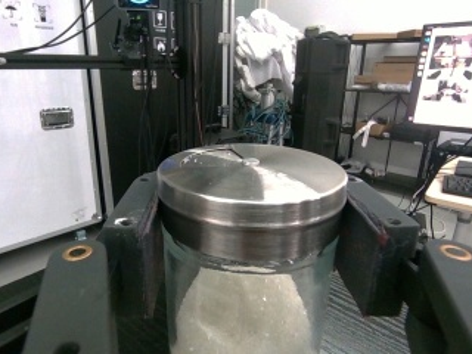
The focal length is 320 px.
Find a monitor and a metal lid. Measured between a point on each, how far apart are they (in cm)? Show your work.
Monitor: at (468, 99), depth: about 107.0 cm
Metal lid: at (251, 195), depth: about 7.3 cm
Gap in the image plane: about 88.4 cm
Depth gap = 107.0 - 7.3 = 99.7 cm
Straight-line distance = sqrt(gap in the image plane^2 + depth gap^2) = sqrt(88.4^2 + 99.7^2) = 133.2 cm
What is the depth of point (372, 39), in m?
2.474
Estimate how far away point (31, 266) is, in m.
1.636
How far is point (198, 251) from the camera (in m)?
0.077
